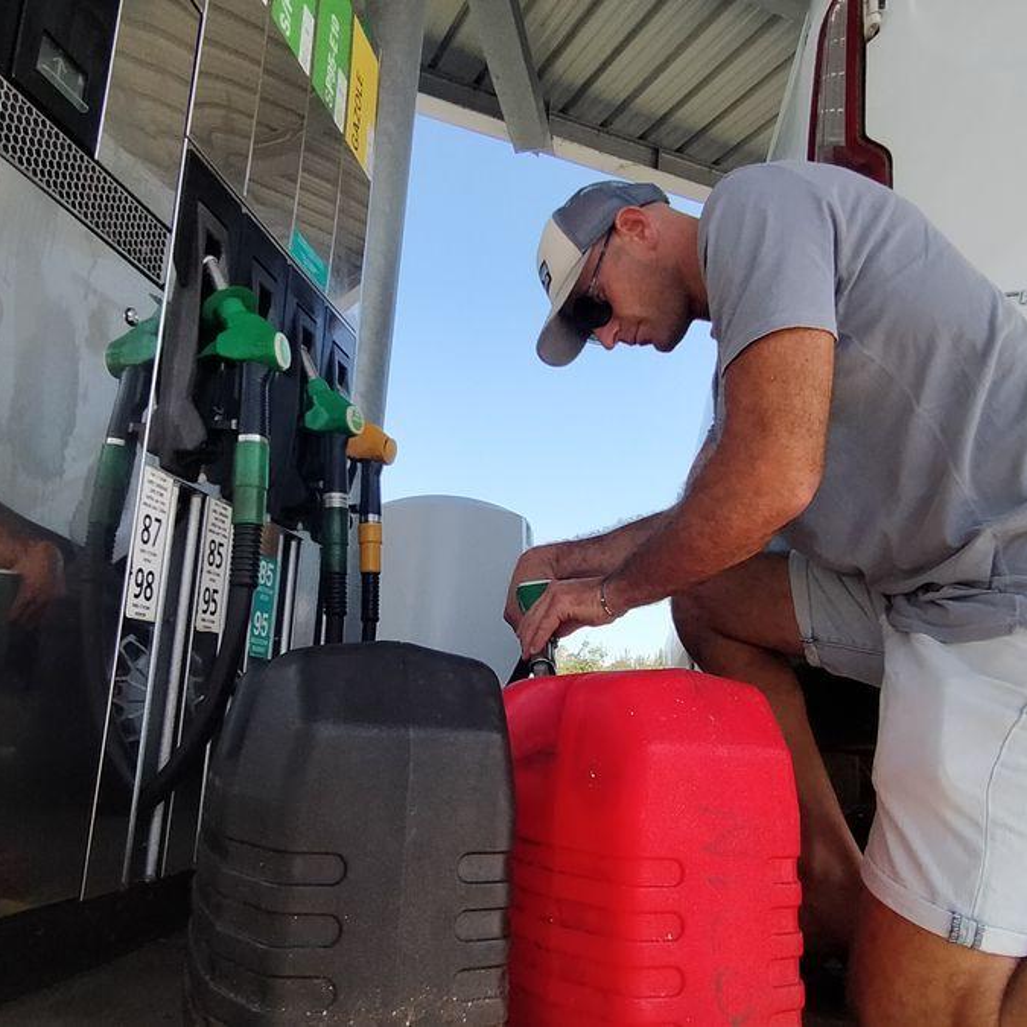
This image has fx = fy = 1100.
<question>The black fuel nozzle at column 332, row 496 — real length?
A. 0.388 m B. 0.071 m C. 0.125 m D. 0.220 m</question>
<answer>A</answer>
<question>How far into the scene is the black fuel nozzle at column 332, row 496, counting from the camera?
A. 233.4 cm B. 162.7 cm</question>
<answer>B</answer>
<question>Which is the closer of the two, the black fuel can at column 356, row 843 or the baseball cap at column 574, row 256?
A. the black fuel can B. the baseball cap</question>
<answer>A</answer>
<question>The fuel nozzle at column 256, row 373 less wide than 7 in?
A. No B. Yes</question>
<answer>B</answer>
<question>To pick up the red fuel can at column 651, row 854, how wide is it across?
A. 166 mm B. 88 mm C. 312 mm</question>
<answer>C</answer>
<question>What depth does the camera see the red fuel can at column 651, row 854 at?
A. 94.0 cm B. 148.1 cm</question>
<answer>A</answer>
